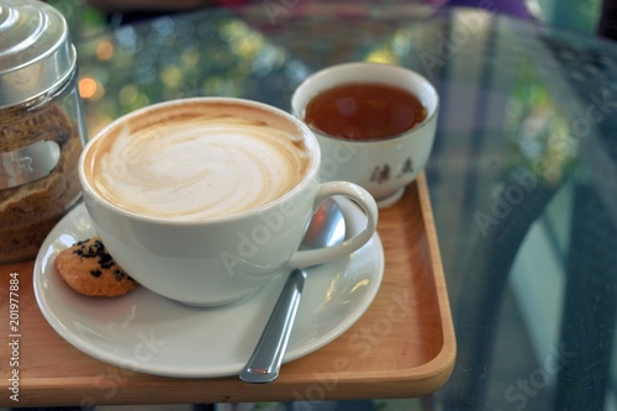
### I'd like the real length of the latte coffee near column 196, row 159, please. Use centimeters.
10cm.

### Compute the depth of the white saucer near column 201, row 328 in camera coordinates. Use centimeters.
54cm.

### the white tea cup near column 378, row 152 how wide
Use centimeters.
7cm.

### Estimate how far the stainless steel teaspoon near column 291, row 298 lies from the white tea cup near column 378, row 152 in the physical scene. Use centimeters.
11cm.

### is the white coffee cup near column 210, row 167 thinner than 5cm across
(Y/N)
N.

